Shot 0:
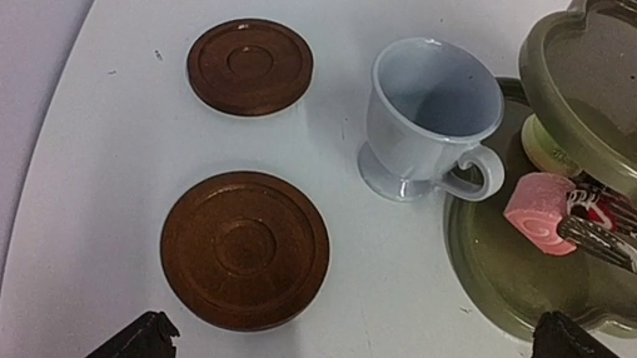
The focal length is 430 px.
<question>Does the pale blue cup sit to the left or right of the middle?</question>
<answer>Right.</answer>
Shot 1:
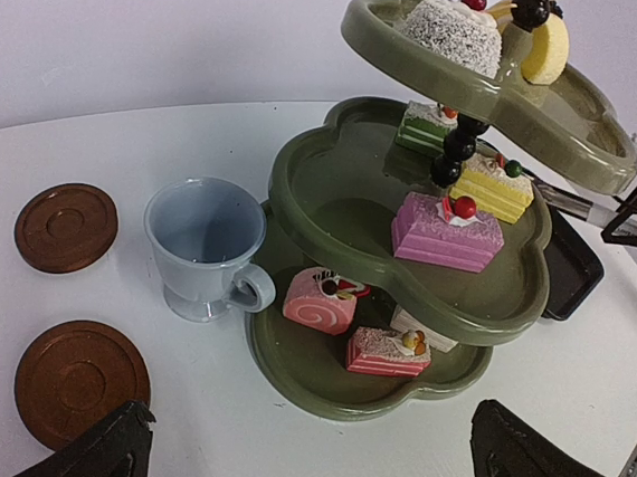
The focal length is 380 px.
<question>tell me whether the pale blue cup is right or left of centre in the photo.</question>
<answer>Left.</answer>
